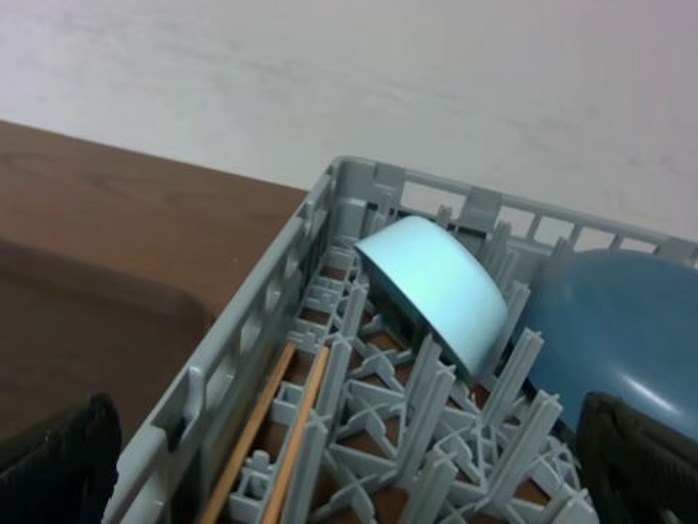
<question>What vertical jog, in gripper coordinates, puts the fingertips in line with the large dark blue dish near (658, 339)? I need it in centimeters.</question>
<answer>9.1 cm down</answer>
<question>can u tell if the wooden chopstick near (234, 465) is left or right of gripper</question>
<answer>left</answer>
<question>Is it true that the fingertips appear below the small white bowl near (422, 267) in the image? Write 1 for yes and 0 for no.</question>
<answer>1</answer>
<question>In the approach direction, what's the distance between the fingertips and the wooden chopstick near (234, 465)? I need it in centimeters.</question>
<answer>10.8 cm</answer>
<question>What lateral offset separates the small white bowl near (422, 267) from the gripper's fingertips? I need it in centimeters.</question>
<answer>4.8 cm to the right</answer>
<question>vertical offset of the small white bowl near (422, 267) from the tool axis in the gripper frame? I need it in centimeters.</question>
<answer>4.9 cm down</answer>
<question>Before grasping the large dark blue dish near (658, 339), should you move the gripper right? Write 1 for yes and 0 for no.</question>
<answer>1</answer>
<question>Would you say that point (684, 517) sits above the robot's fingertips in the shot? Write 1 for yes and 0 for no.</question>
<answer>0</answer>
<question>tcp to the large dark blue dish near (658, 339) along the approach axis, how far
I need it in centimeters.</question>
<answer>16.8 cm</answer>
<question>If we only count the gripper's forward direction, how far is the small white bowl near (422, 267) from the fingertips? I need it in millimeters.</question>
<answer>181 mm</answer>
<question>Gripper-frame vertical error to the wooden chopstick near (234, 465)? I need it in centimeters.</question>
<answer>12.9 cm down</answer>
